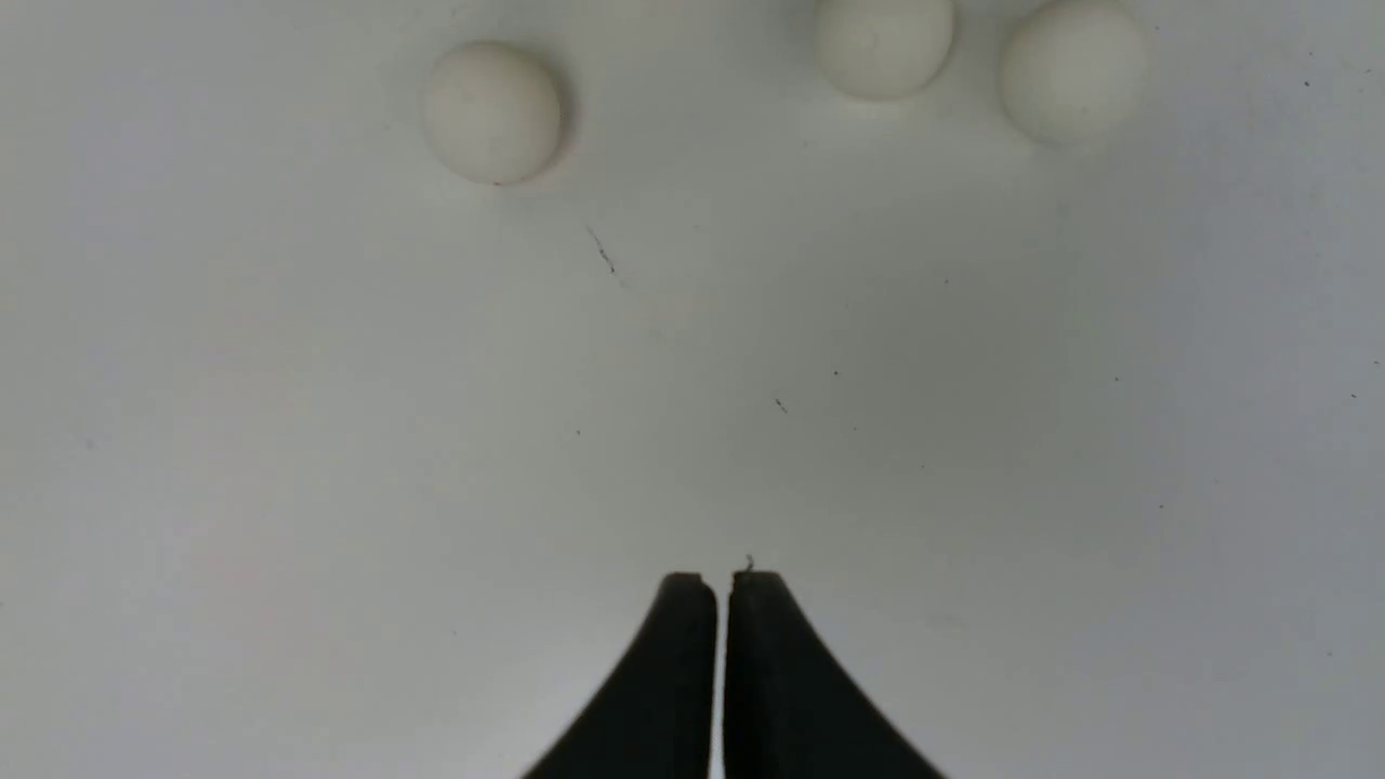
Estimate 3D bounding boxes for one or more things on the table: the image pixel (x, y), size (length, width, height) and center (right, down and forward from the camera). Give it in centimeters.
- white ball: [492, 111], [3.6, 3.5, 3.7], [-5.6, -7.6, 28.8] cm

